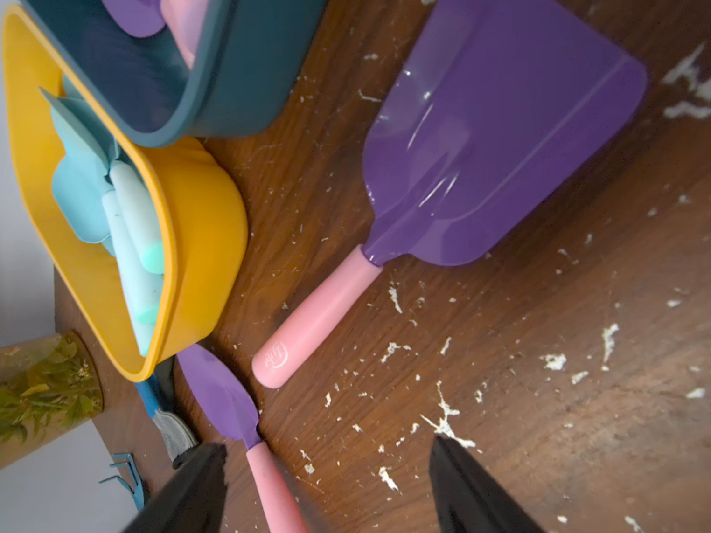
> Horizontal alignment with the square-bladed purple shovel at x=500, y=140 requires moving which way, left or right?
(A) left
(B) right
B
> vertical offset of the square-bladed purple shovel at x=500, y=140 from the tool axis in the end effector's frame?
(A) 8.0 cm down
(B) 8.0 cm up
B
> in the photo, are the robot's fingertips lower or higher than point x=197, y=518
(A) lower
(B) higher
B
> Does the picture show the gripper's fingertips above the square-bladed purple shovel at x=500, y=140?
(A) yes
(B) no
B
